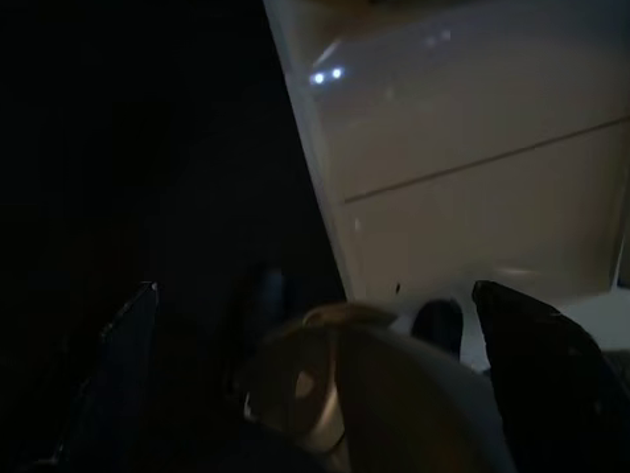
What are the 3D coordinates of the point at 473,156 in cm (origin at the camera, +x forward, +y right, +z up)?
(68.3, 19.6, 9.9)

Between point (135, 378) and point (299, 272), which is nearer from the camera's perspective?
point (135, 378)

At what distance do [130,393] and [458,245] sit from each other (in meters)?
0.634

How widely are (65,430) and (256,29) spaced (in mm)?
592

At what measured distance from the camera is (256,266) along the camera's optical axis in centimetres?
61.2

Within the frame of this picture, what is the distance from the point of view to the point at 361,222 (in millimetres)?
652

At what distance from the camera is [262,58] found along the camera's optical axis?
605 millimetres

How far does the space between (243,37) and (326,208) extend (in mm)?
213

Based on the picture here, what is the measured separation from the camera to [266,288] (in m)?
0.611

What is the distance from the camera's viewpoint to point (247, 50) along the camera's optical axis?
1.966 feet

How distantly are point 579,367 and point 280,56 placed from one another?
1.913 feet

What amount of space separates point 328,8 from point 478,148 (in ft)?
0.819

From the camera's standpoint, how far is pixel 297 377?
309 millimetres

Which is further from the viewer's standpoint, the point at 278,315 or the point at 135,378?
the point at 278,315

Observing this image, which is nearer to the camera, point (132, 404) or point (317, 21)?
point (132, 404)

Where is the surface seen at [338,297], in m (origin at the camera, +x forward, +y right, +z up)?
(0.637, 0.027, -0.073)

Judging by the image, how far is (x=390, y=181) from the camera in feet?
2.163

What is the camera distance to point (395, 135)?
65.8cm

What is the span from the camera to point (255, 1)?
597 mm

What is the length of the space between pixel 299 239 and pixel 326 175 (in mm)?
83

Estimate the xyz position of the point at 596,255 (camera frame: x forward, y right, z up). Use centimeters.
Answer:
(72.8, 37.0, -2.6)
